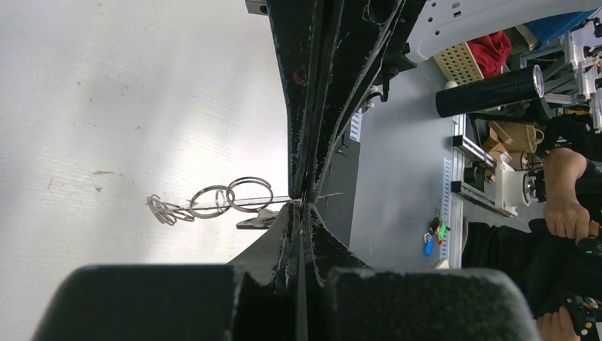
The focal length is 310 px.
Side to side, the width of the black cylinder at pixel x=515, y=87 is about 65 mm.
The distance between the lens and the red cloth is 792 mm.
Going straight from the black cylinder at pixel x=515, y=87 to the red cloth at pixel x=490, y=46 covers 202 mm.
